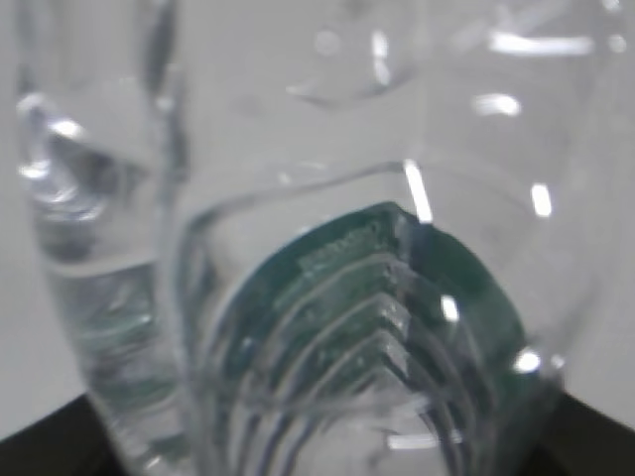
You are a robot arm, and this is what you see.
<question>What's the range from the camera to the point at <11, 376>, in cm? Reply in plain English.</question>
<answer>The distance between the lens and the point at <11, 376> is 25.0 centimeters.</answer>
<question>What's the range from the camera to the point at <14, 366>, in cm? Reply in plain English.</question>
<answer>Along the camera's viewing axis, the point at <14, 366> is 25.0 centimeters out.</answer>
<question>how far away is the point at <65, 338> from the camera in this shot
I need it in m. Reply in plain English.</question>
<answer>Relative to the camera, the point at <65, 338> sits at a depth of 0.275 meters.</answer>
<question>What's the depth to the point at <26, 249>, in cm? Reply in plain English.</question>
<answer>Relative to the camera, the point at <26, 249> sits at a depth of 24.4 centimeters.</answer>
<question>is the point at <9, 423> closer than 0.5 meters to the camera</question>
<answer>Yep</answer>
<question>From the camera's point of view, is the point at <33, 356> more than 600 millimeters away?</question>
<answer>Nope</answer>
